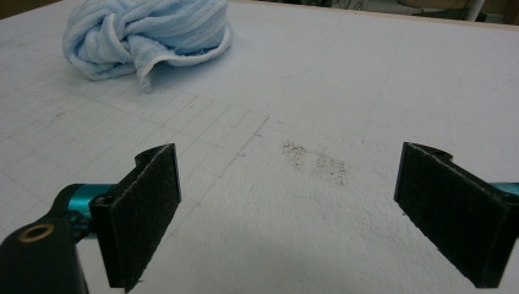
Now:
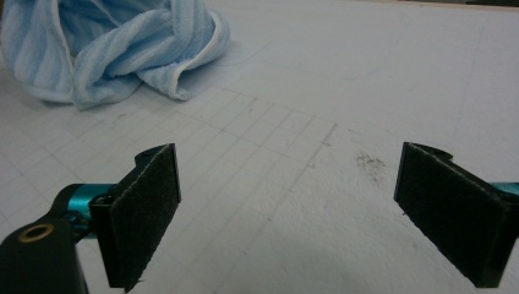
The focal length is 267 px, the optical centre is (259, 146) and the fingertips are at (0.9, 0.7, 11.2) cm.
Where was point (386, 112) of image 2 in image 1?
[313, 106]
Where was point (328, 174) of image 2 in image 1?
[256, 161]
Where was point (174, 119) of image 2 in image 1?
[115, 116]
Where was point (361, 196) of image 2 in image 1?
[283, 179]
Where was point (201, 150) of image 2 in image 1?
[139, 144]
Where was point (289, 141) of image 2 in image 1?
[224, 133]
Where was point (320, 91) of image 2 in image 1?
[257, 88]
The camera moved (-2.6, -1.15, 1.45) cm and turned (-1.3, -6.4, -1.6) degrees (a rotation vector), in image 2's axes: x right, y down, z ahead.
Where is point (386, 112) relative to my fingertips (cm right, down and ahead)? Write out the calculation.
In image 1: (313, 106)
Lens distortion: small
Corrected for the turn = (313, 106) rotated by (1.3, 6.4, 1.6) degrees = (346, 100)
Parallax in x = 346 − 386 = -40 px
Pixels from centre = 346 − 259 = 87 px
Depth = (focal length × move right − pixels from centre × move ahead) ÷ parallax = (267 × (-2.6) − 87 × 1.45) ÷ (-40) = (-694.2 − 126.15) ÷ (-40) = -820.35 ÷ (-40) = 20.5 cm
Right of the camera = (x − centre x) × depth ÷ focal length = (386 − 259) × 20.5 ÷ 267 = 9.8 cm
Down from the camera = (y − centre y) × depth ÷ focal length = (112 − 146) × 20.5 ÷ 267 = -2.6 cm
Offset = (right, down, depth) − fingertips = (9.8, -2.6, 20.5) − (0.9, 0.7, 11.2) = (8.9, -3.3, 9.3) cm
Between the fingers? no
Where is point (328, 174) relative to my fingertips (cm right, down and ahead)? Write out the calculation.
In image 1: (256, 161)
Lens distortion: small
Corrected for the turn = (256, 161) rotated by (1.3, 6.4, 1.6) degrees = (286, 155)
Parallax in x = 286 − 328 = -42 px
Pixels from centre = 286 − 259 = 27 px
Depth = (focal length × move right − pixels from centre × move ahead) ÷ parallax = (267 × (-2.6) − 27 × 1.45) ÷ (-42) = (-694.2 − 39.15) ÷ (-42) = -733.35 ÷ (-42) = 17.5 cm
Right of the camera = (x − centre x) × depth ÷ focal length = (328 − 259) × 17.5 ÷ 267 = 4.5 cm
Down from the camera = (y − centre y) × depth ÷ focal length = (174 − 146) × 17.5 ÷ 267 = 1.8 cm
Offset = (right, down, depth) − fingertips = (4.5, 1.8, 17.5) − (0.9, 0.7, 11.2) = (3.6, 1.1, 6.3) cm
Between the fingers? no
